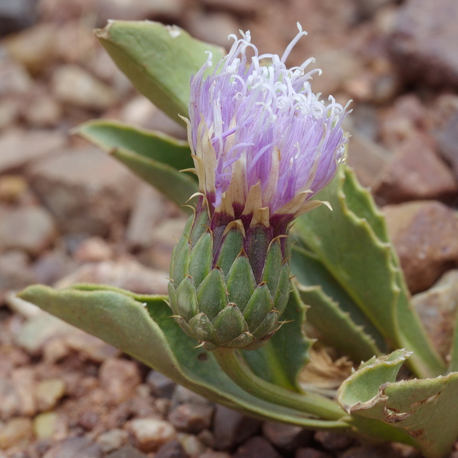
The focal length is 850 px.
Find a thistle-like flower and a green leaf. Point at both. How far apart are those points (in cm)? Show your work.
Thistle-like flower: at (249, 191), depth ≈ 8.9 cm
Green leaf: at (156, 344), depth ≈ 9.4 cm
Offset across the image ≈ 1.9 cm
Depth offset = 9.4 − 8.9 = 0.5 cm
Total distance = √(offset across the image² + depth offset²) = √(1.9² + 0.5²) = 2.0 cm
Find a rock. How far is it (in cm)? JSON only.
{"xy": [119, 276], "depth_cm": 14.6}
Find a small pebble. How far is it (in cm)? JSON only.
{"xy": [150, 433], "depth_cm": 11.8}
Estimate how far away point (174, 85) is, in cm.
10.8
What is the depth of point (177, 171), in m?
0.115
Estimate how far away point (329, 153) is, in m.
0.091
